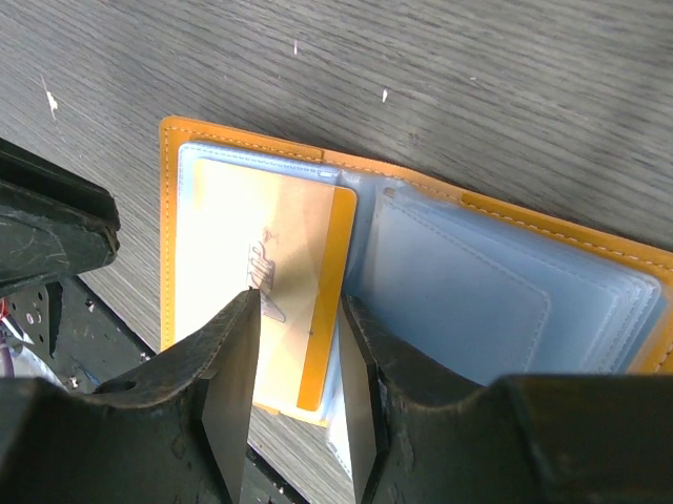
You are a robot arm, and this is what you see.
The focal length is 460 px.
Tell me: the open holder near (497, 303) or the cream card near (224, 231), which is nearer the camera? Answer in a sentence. That would be the open holder.
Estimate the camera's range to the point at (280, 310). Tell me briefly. Roughly 15.6cm from the viewpoint.
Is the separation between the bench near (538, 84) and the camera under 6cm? No
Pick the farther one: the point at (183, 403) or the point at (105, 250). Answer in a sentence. It's the point at (105, 250).
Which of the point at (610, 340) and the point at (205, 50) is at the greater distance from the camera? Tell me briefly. Looks like the point at (205, 50).
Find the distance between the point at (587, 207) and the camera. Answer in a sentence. I'd estimate 11.1cm.
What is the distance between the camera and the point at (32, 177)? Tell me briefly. Maybe 11.5cm.
